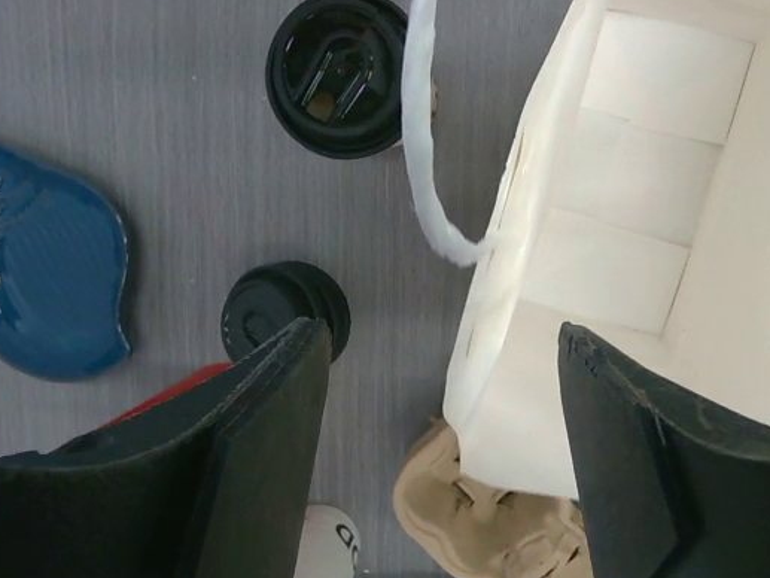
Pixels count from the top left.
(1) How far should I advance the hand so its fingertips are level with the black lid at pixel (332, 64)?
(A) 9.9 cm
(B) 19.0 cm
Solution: B
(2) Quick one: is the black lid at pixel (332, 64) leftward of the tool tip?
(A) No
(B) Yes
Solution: B
